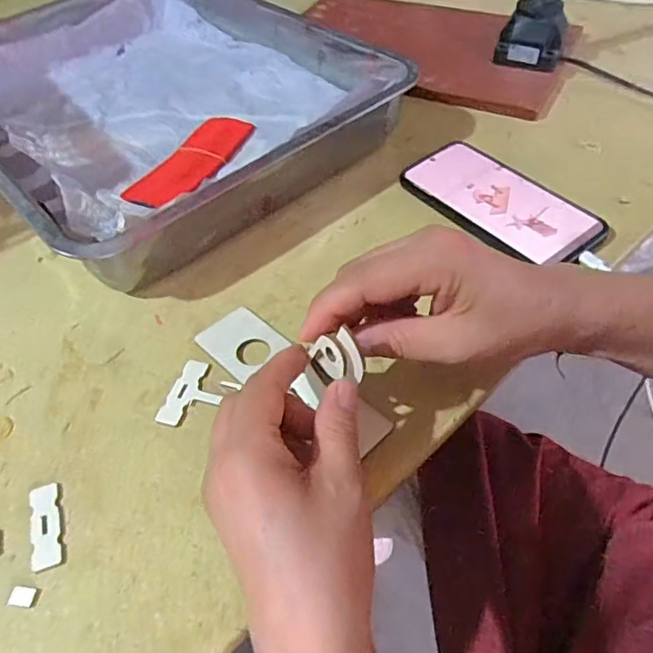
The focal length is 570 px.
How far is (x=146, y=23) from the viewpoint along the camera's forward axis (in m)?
0.69

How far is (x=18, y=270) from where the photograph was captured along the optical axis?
459 mm

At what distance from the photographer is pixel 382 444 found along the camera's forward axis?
338 millimetres

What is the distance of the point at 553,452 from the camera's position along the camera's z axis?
1.718 ft

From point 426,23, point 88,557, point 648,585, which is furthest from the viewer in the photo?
point 426,23

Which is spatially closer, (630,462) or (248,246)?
(248,246)

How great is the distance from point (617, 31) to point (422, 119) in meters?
0.30

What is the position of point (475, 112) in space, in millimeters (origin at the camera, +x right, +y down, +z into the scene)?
(150, -215, 568)

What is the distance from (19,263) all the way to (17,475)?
0.659 feet

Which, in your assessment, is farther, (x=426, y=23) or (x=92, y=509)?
(x=426, y=23)

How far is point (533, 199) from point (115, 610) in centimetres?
40.5

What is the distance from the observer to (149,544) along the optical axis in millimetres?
307

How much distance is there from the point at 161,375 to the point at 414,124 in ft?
1.14

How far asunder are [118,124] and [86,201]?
0.15 metres

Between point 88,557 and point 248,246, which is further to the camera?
point 248,246

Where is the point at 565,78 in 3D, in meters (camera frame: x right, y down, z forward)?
(0.254, -0.264, 0.602)

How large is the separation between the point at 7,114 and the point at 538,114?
53.7 cm

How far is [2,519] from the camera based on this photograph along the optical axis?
0.32 meters

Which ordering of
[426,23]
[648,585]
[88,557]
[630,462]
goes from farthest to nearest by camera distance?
[630,462]
[426,23]
[648,585]
[88,557]

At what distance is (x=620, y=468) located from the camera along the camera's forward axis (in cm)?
108.5

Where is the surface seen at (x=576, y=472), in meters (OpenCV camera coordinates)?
(0.220, 0.129, 0.498)

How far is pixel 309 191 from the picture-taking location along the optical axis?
0.49 metres

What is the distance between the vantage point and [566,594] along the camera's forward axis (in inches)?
16.21
